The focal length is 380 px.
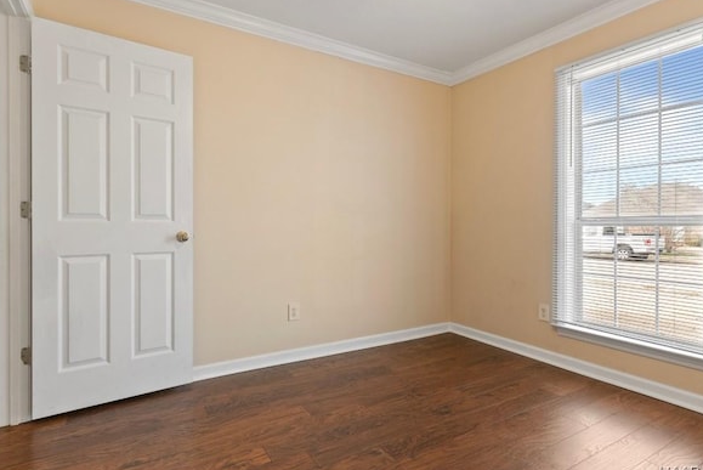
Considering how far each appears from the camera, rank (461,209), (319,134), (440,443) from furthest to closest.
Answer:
(461,209)
(319,134)
(440,443)

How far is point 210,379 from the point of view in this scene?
8.48 ft

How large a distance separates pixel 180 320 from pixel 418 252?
2.14m

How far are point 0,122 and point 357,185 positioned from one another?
228 centimetres

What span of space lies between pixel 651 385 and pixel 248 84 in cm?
330

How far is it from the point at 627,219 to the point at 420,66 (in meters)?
2.11

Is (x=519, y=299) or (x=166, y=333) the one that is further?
(x=519, y=299)

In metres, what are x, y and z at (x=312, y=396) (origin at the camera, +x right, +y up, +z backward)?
(-0.24, -0.99, -2.37)

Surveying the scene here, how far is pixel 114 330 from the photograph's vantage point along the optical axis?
219 centimetres

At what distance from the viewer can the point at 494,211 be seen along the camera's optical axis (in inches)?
132

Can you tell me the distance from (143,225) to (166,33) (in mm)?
1263

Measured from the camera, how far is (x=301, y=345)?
3001 millimetres

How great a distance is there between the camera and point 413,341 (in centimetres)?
348

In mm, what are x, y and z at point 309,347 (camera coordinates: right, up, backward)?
(-336, -889, -3031)

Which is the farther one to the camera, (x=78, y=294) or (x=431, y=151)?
(x=431, y=151)

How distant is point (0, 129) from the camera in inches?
75.8

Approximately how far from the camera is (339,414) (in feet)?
7.04

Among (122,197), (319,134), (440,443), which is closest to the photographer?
(440,443)

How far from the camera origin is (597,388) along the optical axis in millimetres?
2496

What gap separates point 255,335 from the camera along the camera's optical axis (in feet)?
9.21

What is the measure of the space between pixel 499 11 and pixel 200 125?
218cm

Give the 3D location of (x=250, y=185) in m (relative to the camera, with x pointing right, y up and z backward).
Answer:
(-0.73, 0.36, -2.76)

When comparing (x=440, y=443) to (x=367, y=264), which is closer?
(x=440, y=443)
